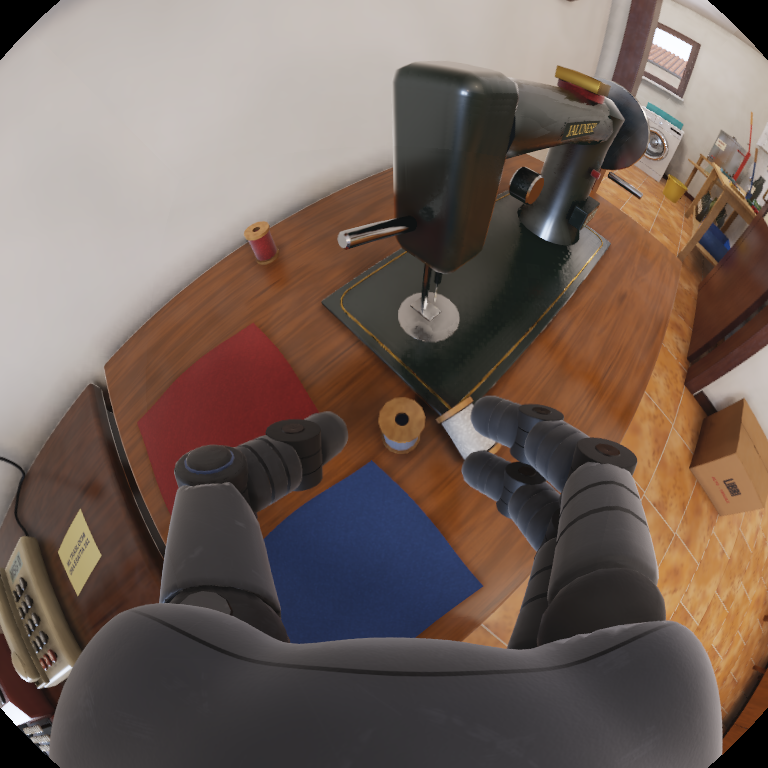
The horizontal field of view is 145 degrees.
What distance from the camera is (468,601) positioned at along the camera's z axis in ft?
0.616

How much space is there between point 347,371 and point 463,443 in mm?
120

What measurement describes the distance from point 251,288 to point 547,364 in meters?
0.332

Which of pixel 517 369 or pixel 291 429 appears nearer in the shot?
pixel 291 429

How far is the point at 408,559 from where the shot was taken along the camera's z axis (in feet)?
0.668

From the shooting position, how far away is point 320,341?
284 mm

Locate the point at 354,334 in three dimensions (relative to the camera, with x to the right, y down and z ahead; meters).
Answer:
(-0.028, -0.047, 0.282)

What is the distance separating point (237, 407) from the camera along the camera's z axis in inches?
10.19

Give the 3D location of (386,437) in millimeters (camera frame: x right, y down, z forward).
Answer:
(2, 39, 219)

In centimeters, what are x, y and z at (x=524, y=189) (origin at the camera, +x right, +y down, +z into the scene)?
(8.7, -12.1, 14.7)

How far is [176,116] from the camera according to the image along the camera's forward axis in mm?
173

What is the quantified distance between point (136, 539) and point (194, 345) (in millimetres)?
223

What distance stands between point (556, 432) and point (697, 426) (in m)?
1.761

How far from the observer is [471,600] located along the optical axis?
0.616 feet

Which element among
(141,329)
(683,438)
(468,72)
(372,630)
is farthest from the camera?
(683,438)

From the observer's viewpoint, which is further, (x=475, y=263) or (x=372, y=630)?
(x=475, y=263)

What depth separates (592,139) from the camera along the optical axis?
0.572 feet

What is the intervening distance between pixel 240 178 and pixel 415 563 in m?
0.457

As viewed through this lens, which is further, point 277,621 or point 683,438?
point 683,438

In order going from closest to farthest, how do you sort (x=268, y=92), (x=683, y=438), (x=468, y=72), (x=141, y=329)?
(x=468, y=72), (x=268, y=92), (x=141, y=329), (x=683, y=438)

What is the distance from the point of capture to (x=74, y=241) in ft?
0.584

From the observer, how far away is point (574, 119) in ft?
0.429

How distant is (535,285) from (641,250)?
293mm
